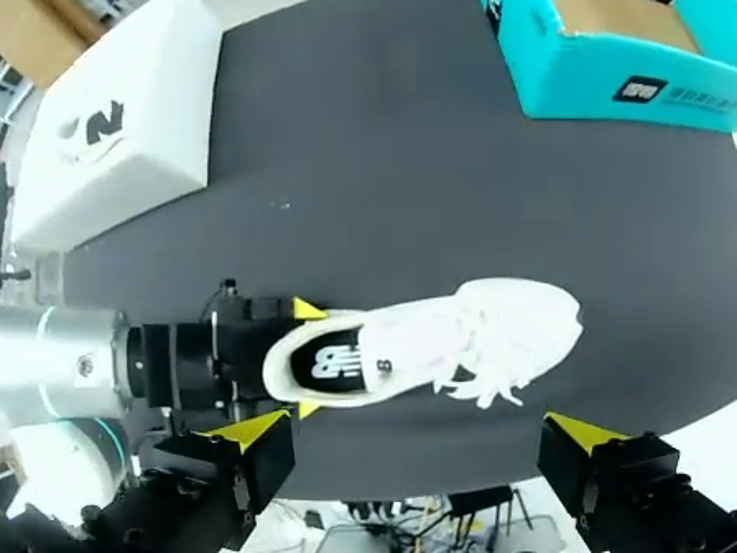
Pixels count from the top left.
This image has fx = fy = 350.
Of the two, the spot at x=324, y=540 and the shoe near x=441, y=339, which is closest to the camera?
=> The shoe near x=441, y=339.
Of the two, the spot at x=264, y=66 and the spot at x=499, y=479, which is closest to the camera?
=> The spot at x=499, y=479.
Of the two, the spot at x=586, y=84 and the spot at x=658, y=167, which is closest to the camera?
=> The spot at x=586, y=84.
